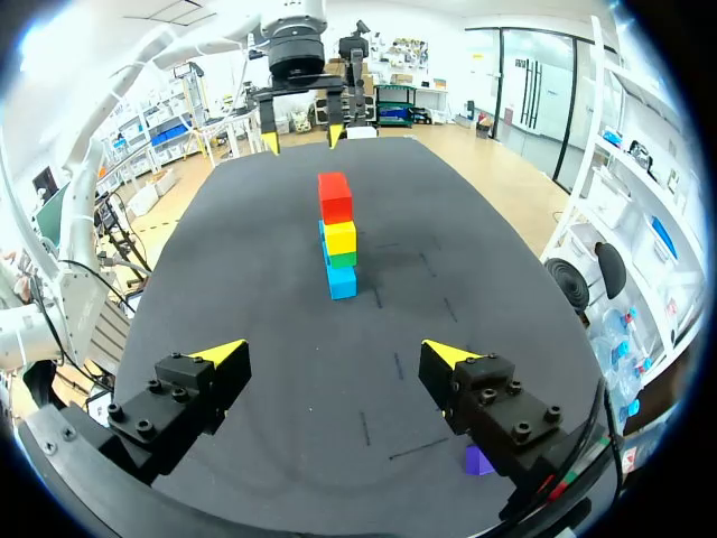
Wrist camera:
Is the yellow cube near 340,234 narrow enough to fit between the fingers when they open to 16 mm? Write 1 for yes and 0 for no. 0
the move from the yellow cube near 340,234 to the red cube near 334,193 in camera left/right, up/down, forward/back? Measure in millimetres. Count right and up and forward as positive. -5, 40, -8
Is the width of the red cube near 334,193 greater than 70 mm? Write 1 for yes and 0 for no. 0
